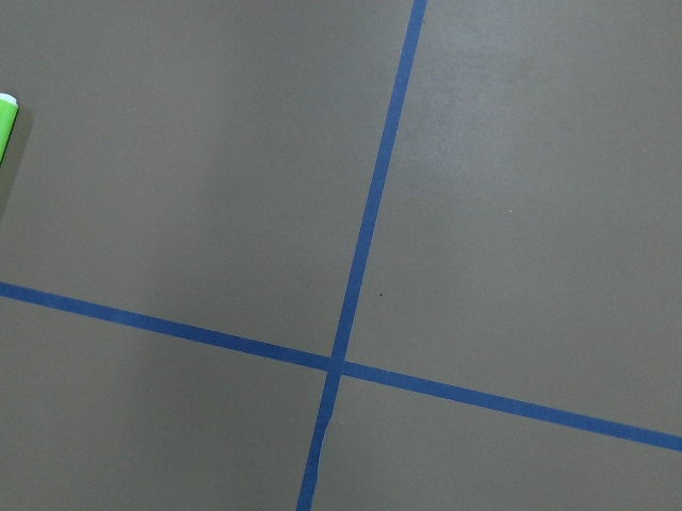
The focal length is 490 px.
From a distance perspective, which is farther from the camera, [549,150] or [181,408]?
[549,150]

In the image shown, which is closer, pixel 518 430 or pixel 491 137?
pixel 518 430

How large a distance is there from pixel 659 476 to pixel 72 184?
47.8 cm

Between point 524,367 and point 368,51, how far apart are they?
0.874 ft

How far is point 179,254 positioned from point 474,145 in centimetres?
23.7

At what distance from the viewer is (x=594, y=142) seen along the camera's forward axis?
14.76 inches

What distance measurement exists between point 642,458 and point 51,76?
52.4 centimetres

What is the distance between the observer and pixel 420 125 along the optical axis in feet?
1.24

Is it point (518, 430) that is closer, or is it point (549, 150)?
point (518, 430)

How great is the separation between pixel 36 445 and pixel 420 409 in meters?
0.28

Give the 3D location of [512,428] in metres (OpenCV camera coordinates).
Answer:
(0.122, 0.125, 0.351)

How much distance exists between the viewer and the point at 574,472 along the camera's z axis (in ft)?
1.14

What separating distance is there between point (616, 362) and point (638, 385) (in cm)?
2.3

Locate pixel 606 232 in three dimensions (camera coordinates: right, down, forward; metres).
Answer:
(0.198, -0.016, 0.367)

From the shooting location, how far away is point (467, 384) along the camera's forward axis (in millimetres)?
354

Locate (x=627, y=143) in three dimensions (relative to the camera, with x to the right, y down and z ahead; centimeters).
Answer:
(21.8, -8.5, 37.5)

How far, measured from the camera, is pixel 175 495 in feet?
1.13

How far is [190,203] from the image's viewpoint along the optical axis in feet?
1.21

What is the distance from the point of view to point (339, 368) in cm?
35.5

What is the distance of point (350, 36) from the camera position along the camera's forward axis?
38.4 cm

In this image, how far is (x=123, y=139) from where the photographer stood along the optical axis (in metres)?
0.37
